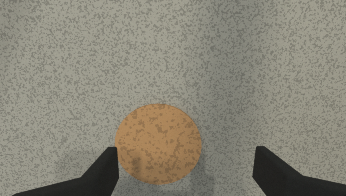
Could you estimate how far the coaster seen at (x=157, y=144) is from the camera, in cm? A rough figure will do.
~15 centimeters
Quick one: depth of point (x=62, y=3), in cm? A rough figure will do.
~13 centimeters
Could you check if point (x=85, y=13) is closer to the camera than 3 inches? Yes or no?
no
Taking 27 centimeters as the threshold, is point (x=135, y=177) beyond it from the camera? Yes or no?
no
